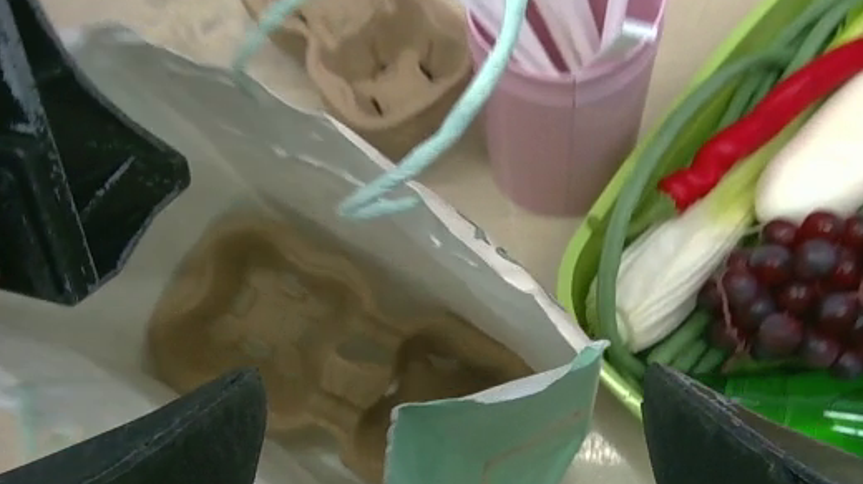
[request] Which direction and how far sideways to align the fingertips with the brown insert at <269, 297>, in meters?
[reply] 0.101 metres left
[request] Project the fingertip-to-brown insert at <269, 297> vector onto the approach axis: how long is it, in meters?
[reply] 0.148 metres
